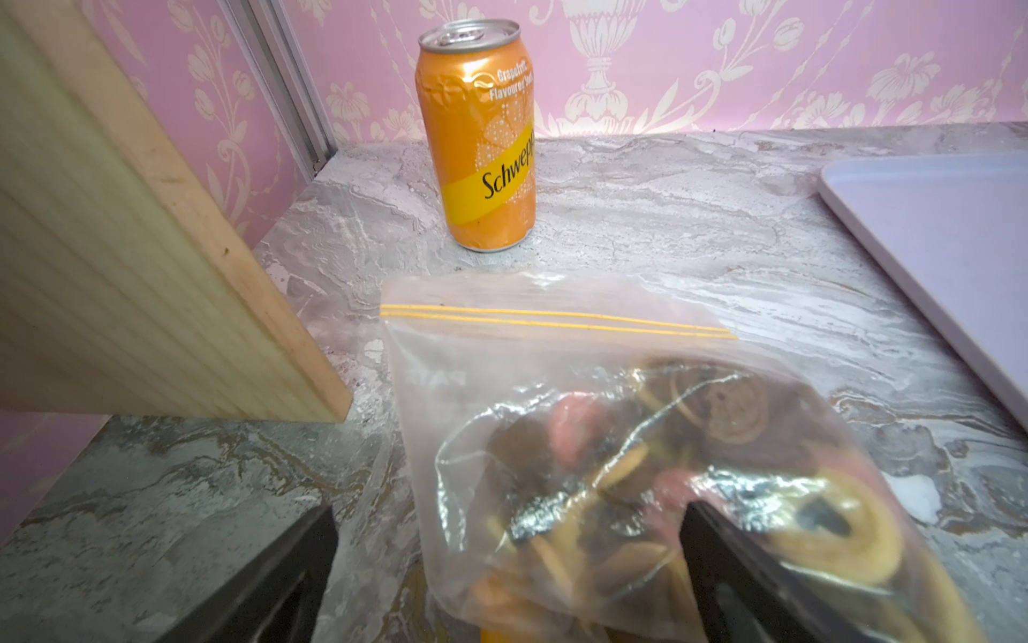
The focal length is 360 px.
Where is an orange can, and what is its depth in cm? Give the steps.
Position in the image: (478, 139)
Edge pixels: (426, 137), (533, 133)
Apparent size = sqrt((533 - 426)**2 + (137 - 133)**2) = 107 px
True size ~ 6.0 cm
Distance from the camera = focal length * true size / apparent size = 360 * 6.0 / 107 = 20.2 cm
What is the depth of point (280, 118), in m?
0.38
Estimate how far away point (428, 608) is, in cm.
13.0
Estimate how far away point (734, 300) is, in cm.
21.2
